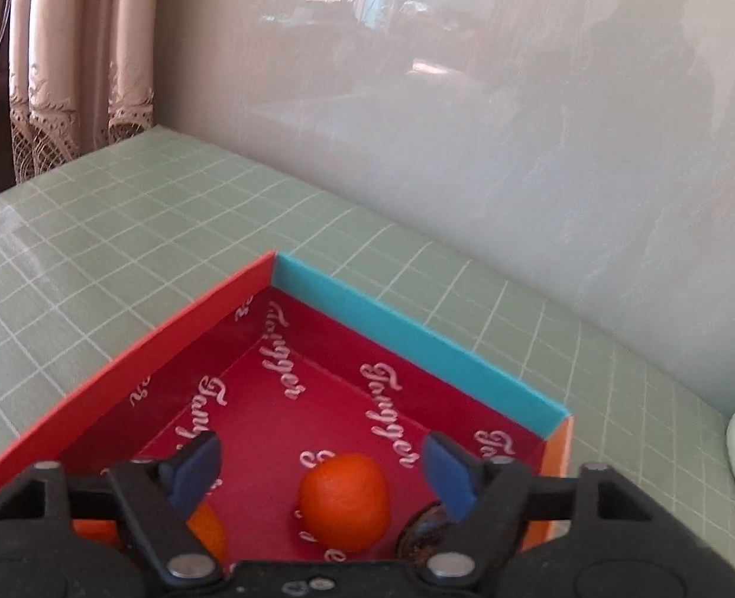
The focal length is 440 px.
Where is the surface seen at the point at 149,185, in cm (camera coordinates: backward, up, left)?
(-36.2, 10.8, 19.7)

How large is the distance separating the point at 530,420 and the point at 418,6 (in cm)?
35.1

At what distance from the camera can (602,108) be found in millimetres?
306

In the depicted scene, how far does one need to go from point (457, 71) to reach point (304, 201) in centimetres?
18.5

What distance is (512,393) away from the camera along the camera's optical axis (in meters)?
0.20

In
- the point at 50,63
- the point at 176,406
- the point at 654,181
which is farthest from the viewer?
the point at 50,63

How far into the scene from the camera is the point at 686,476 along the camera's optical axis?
0.26 m

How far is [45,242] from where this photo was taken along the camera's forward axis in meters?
0.27

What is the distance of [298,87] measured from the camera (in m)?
0.43

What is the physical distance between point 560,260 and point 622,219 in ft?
0.24

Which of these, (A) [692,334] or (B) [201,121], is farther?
(B) [201,121]

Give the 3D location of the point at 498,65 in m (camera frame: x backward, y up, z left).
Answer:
(-0.332, 0.202, -0.117)

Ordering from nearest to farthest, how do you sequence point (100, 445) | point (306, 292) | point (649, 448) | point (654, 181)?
point (100, 445), point (306, 292), point (649, 448), point (654, 181)

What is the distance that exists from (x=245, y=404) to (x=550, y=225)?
0.30 m

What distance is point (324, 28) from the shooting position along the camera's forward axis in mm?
382

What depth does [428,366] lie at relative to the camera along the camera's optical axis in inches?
8.63

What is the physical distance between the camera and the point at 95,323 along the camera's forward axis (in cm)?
22.8

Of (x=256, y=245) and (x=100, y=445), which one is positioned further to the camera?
(x=256, y=245)

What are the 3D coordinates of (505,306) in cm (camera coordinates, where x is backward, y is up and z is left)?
(-34.9, -0.5, -11.4)

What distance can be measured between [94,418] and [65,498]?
96 mm

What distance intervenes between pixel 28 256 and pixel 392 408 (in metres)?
0.28

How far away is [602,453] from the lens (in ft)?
0.83
